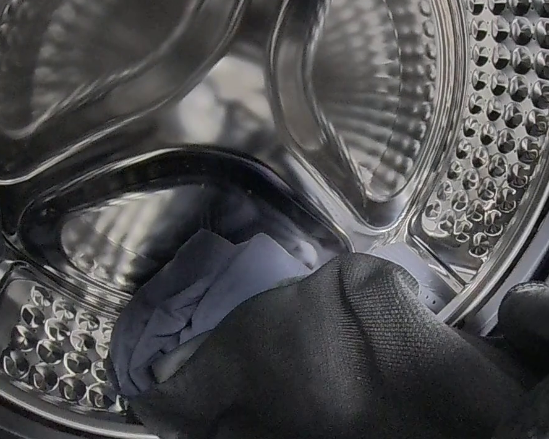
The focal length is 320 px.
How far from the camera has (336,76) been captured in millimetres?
314

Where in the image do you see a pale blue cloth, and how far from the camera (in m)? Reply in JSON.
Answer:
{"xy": [206, 295], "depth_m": 0.290}

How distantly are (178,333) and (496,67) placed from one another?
39.3cm

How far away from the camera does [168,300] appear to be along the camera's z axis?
0.306m

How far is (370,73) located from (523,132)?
0.167 m

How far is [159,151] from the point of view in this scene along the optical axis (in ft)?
1.007

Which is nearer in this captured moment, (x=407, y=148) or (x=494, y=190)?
(x=494, y=190)

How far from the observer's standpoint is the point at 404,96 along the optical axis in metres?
0.353

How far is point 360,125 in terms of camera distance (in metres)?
0.345

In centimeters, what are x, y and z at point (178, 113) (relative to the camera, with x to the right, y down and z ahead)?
(-8.5, -9.3, 29.3)

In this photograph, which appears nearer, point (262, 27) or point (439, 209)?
point (262, 27)

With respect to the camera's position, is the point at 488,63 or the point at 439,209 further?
the point at 439,209

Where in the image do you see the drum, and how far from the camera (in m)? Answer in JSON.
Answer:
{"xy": [169, 60], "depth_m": 0.270}

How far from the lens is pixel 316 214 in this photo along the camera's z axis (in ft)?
1.221

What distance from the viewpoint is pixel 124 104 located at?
28.5cm

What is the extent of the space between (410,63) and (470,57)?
67 millimetres

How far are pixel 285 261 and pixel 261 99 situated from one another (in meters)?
0.148

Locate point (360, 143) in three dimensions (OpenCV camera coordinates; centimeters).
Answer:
(9.0, -8.6, 35.2)

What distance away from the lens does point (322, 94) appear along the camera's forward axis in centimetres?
31.3
